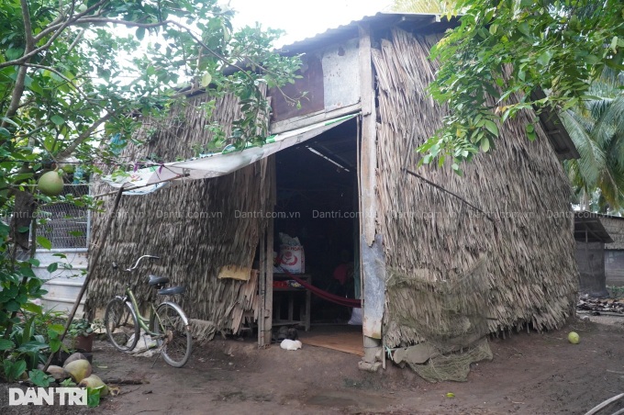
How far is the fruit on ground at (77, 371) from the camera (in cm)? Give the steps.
Edges: (70, 375), (89, 362)
True size ~ 16.8 cm
Size in pixels = sqrt((89 - 70)**2 + (375 - 362)**2) = 23 px
Focal length ~ 470 px
Depth = focal length * true size / size in pixels = 470 * 16.8 / 23 = 343.3 cm
